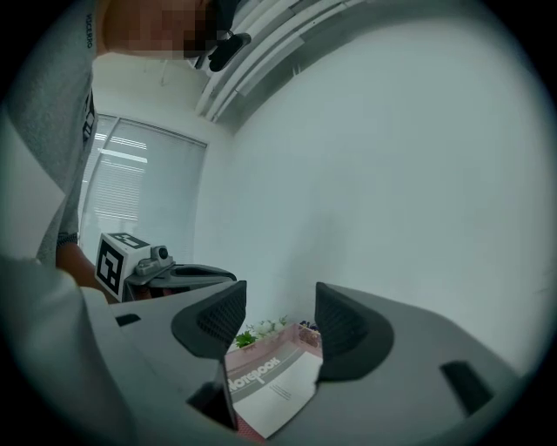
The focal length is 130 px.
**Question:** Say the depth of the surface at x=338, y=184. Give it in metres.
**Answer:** The camera is 0.465 m from the surface at x=338, y=184.

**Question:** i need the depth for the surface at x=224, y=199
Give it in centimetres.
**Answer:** Around 118.2 cm.

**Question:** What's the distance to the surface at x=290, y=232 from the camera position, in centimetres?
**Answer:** The surface at x=290, y=232 sits about 59.4 cm away.

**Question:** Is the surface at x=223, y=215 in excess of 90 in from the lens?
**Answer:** no

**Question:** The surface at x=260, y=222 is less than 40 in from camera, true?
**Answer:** yes

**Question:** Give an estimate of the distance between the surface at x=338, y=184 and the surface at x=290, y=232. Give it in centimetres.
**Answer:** Somewhere around 29.0 cm.

